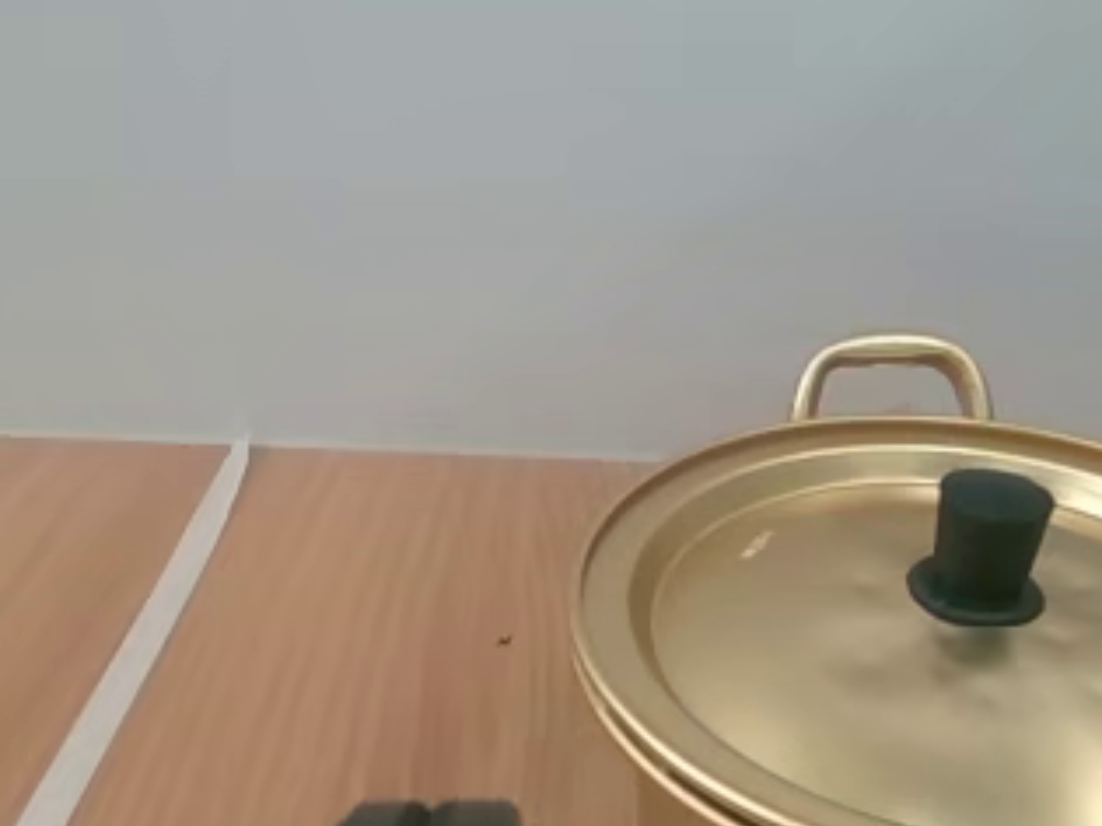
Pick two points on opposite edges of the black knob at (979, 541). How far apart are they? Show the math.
Real size: about 3.1 cm
Opposite edges: (973, 625), (985, 472)
Size in pixels = sqrt((985 - 973)^2 + (625 - 472)^2) = 153 px
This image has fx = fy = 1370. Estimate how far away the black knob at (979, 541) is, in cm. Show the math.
Distance from the camera = focal length * real size / size in pixels = 1370 * 3.1 / 153 = 27.8 cm
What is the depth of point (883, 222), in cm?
45.2
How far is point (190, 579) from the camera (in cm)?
42.8
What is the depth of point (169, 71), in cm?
43.7
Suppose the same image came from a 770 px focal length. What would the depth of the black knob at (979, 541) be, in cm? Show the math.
Distance from the camera = focal length * real size / size in pixels = 770 * 3.1 / 153 = 15.6 cm
